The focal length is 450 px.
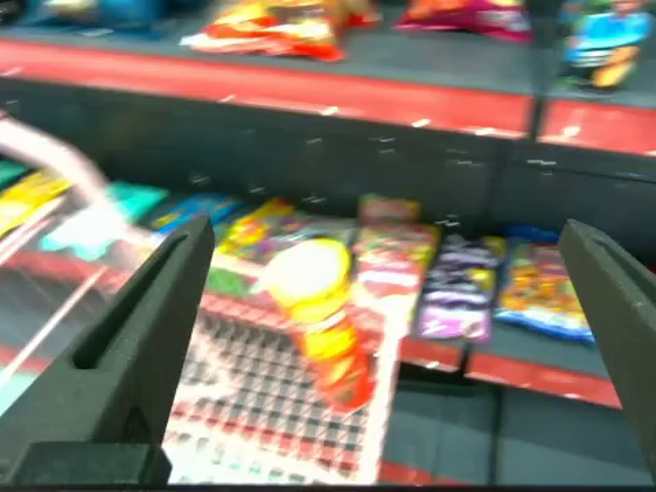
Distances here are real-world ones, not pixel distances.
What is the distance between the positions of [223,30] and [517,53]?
13.09 inches

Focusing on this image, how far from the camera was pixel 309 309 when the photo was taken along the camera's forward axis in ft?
1.330

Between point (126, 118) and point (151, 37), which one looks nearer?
point (151, 37)

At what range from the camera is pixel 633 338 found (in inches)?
3.49

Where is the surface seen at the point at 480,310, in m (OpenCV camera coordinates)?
(0.249, 0.106, 0.707)

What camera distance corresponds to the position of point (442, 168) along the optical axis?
820 millimetres

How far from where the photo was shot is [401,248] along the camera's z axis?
2.609 feet

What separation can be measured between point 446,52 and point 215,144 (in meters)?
0.573

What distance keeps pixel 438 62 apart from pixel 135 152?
765 mm

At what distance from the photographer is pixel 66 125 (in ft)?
3.353

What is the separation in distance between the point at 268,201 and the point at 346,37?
46.8 cm

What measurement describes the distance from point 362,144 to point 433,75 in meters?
0.390

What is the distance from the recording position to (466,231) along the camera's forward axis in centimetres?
88.4

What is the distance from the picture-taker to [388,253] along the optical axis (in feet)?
2.558

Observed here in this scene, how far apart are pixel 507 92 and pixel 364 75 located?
0.466 feet

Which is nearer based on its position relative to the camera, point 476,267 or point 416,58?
point 416,58

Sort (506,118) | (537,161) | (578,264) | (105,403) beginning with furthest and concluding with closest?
(537,161)
(506,118)
(578,264)
(105,403)

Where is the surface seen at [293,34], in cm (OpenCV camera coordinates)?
(-3.7, -23.0, 49.0)

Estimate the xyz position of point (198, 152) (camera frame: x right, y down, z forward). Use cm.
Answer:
(-27.1, -19.8, 96.2)

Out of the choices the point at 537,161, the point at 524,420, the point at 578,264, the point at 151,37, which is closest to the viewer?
the point at 578,264

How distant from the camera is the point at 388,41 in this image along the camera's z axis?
0.521m

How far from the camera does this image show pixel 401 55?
49.0 centimetres

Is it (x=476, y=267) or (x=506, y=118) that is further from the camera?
(x=476, y=267)
